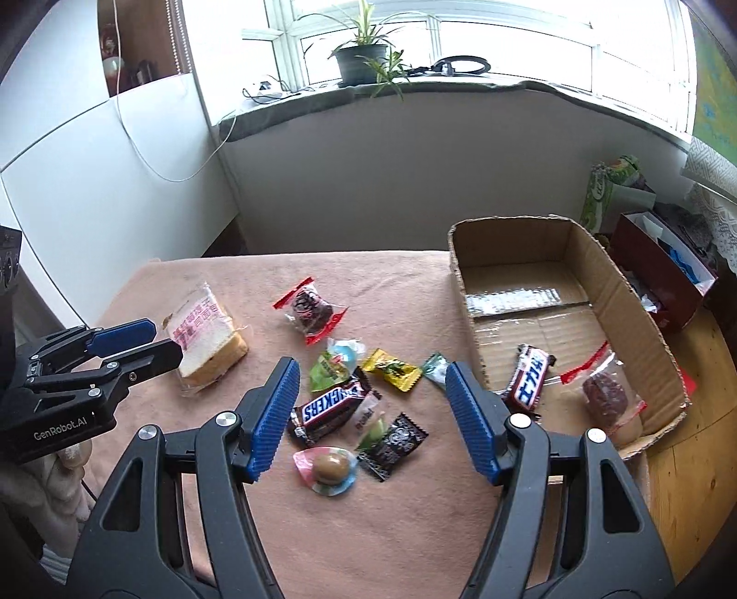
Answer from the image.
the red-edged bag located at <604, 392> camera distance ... 6 inches
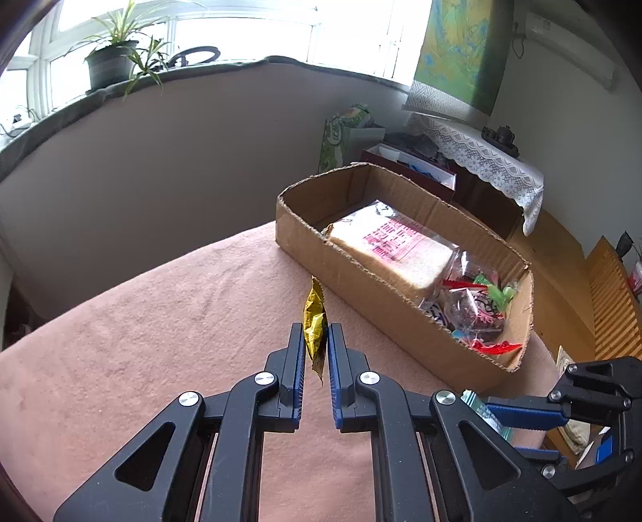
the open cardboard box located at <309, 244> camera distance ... 8 inches
